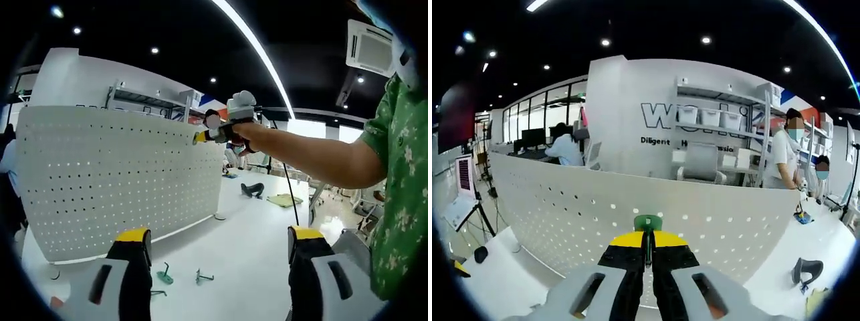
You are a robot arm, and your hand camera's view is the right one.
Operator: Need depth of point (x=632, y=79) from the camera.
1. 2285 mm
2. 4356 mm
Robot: 1. 2285 mm
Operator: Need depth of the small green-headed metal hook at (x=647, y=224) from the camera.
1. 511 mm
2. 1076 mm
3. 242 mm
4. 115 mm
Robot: 4. 115 mm
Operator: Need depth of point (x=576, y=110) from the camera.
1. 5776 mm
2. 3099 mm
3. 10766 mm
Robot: 2. 3099 mm
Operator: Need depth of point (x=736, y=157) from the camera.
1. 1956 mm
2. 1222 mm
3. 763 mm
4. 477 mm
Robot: 1. 1956 mm
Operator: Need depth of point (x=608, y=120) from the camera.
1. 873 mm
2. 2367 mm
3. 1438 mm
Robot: 2. 2367 mm
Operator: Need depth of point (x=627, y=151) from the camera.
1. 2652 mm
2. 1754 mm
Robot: 1. 2652 mm
